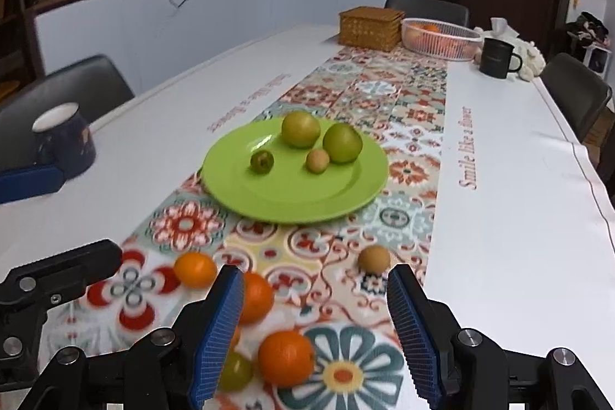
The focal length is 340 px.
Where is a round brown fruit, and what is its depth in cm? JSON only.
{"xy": [299, 131], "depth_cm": 42.4}
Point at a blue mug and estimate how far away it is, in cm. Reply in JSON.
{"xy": [61, 131], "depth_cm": 35.4}
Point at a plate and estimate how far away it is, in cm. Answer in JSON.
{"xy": [287, 195], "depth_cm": 37.2}
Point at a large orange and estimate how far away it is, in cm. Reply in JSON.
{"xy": [287, 356], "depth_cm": 19.5}
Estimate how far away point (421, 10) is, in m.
1.24
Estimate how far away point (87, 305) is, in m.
0.24
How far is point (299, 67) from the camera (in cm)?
75.1
